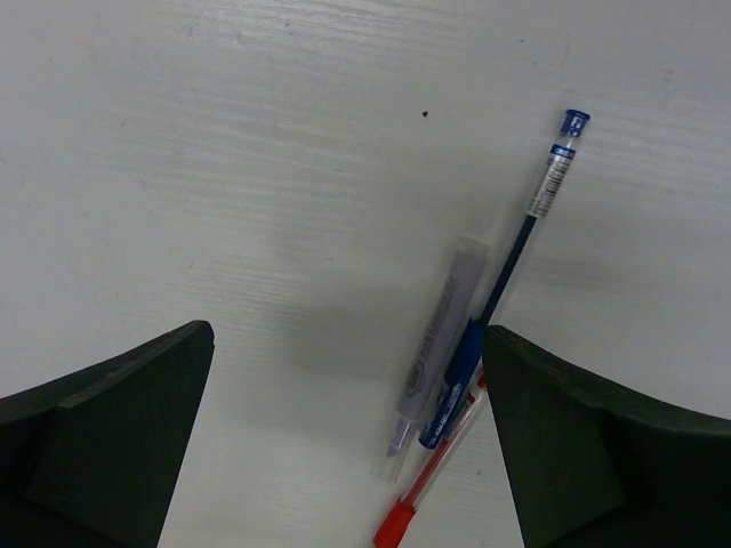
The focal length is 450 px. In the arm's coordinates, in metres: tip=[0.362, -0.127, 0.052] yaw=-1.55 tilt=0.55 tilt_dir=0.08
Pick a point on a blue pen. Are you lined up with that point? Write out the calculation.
Blue pen: at (468, 354)
Where the gripper would land: (351, 295)
Gap right in the image ≈ 0.049 m
Gap up in the image ≈ -0.023 m
Image right, in the arm's axes = (cos(yaw), sin(yaw)) = (cos(-1.55), sin(-1.55)) = (0.021, -1.000)
Image up, in the arm's axes = (-sin(yaw), cos(yaw)) = (1.000, 0.021)
Move = gap right × image right + gap up × image up = 0.049 × (0.021, -1.000) + (-0.023) × (1.000, 0.021) = (-0.022, -0.049) m
Goal = tip + move = (0.362, -0.127) + (-0.022, -0.049) = (0.340, -0.176) m
Length of the move = √((-0.022)² + (-0.049)²) = 0.054 m
Lined up (within 0.02 m)? 0.054 ≥ 0.02, so no
